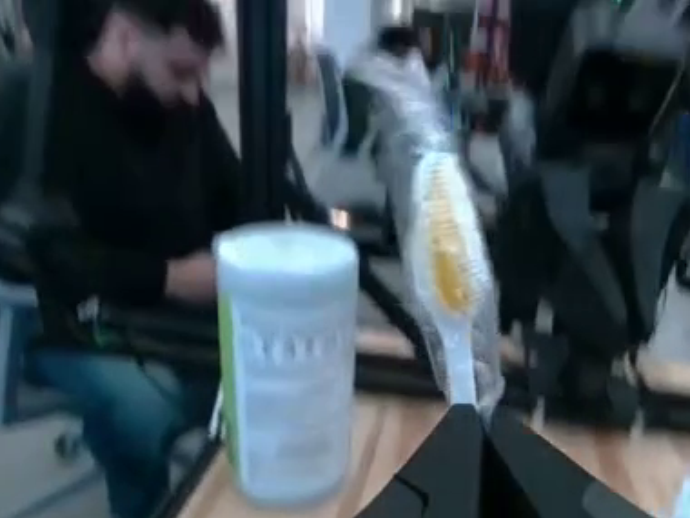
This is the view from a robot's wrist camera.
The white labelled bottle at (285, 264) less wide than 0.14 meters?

yes

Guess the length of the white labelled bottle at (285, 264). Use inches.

~9.2 inches

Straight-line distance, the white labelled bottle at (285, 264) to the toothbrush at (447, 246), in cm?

~30.1 centimeters

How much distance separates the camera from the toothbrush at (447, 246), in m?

~0.144 meters

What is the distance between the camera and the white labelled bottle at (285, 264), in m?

~0.425 meters

